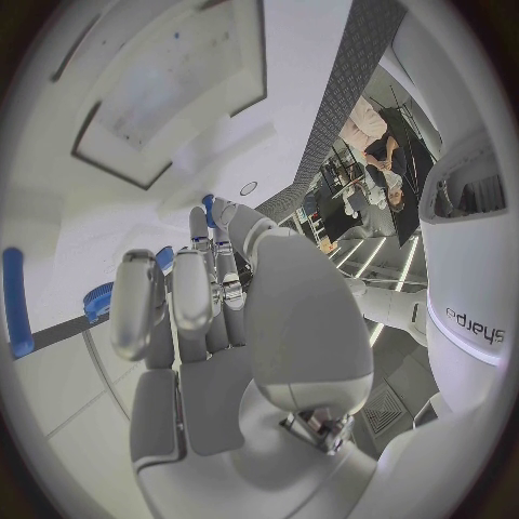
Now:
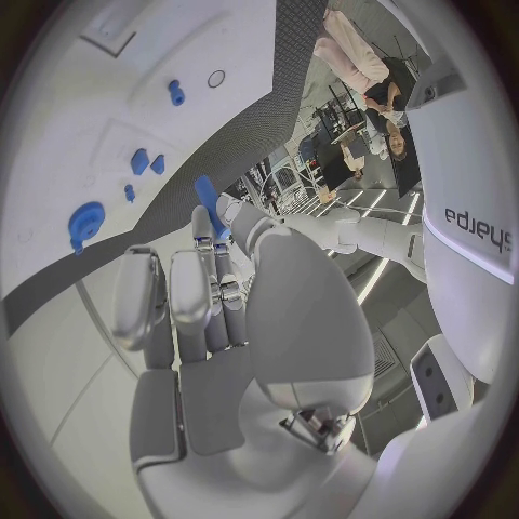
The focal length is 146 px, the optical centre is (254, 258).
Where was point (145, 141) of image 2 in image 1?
[173, 239]
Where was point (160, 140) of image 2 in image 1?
[186, 236]
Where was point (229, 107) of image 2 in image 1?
[253, 203]
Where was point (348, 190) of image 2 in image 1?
[349, 240]
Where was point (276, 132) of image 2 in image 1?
[287, 207]
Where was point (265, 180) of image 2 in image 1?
hidden
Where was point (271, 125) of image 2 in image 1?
[285, 204]
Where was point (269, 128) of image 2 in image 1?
[283, 206]
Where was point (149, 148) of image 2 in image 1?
[175, 244]
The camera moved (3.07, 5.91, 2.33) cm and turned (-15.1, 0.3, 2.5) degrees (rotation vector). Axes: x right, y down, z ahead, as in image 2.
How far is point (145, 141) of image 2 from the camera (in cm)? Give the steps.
Same point in image 1: (173, 239)
Lens distortion: too large to triangulate
Depth by eye: about 12.2 cm
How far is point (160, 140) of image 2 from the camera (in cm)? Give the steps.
Same point in image 1: (186, 236)
Lens distortion: too large to triangulate
Depth by eye: about 14.1 cm
